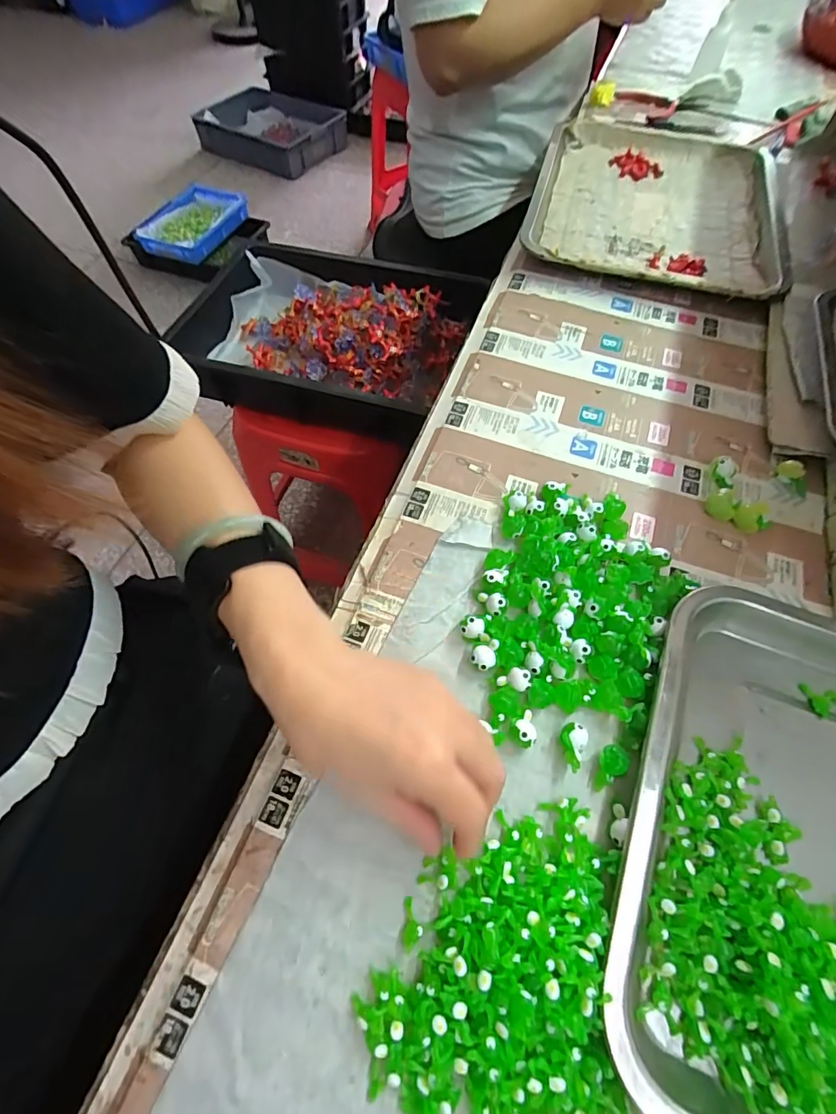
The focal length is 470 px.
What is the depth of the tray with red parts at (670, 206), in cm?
51.6
